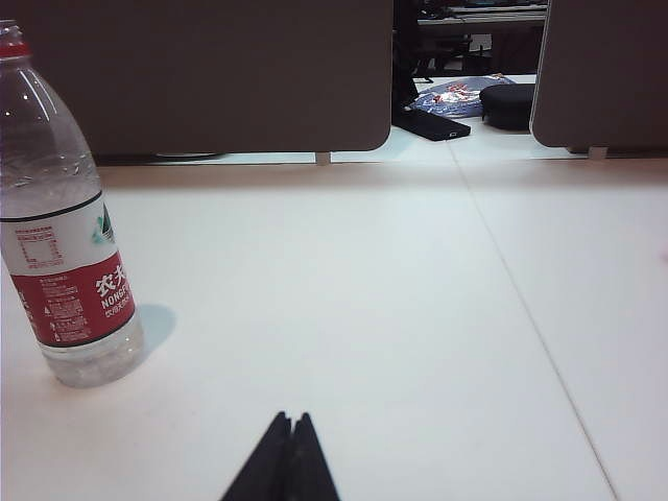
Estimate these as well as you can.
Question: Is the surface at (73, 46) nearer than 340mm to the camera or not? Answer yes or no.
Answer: no

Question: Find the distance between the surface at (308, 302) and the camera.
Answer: 40cm

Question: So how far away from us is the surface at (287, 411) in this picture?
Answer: 30cm

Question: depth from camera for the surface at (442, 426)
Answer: 28cm

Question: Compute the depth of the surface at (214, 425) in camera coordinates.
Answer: 29cm

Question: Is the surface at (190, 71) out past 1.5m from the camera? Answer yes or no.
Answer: no

